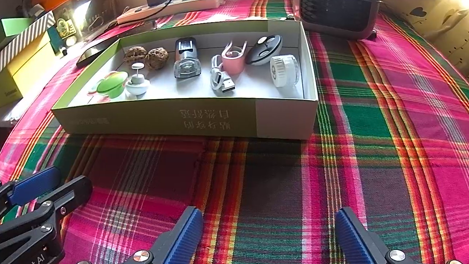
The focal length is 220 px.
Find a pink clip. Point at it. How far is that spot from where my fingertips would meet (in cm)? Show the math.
Where the fingertips would meet: at (268, 214), depth: about 12.9 cm
Pink clip: at (233, 59), depth: about 19.3 cm
Ahead = object depth - fingertip depth = 19.3 - 12.9 = 6.4 cm
Right of the fingertips: about -3.2 cm
Down from the fingertips: about -12.3 cm
Straight-line distance = sqrt(ahead^2 + right^2 + down^2) = sqrt(6.4^2 + (-3.2)^2 + (-12.3)^2) = 14.2 cm
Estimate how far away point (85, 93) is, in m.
0.182
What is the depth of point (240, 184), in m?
0.135
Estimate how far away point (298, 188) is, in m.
0.133
